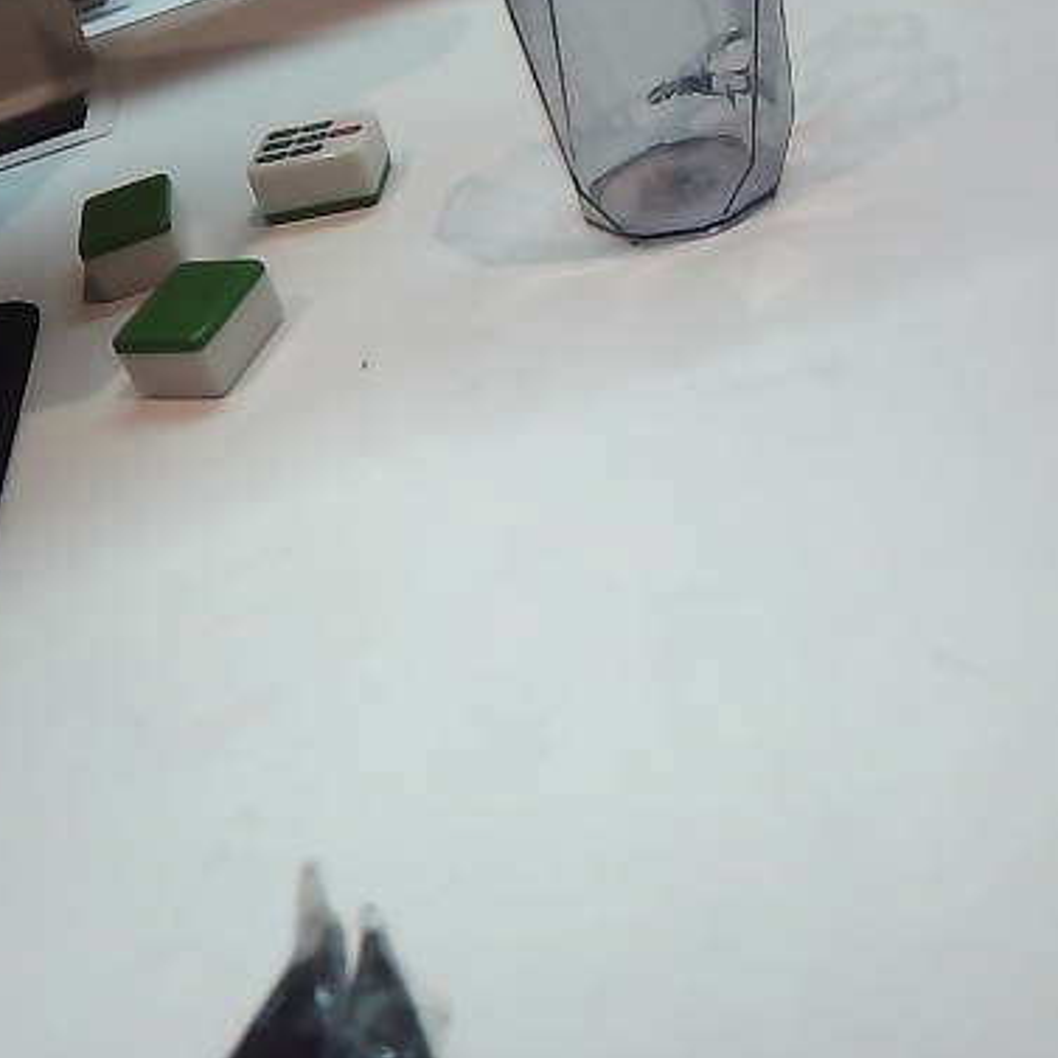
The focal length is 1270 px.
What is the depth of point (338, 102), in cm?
53.3
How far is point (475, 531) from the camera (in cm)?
30.2
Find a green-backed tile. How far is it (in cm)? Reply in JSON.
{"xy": [122, 217], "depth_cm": 45.1}
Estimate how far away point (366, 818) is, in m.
0.247
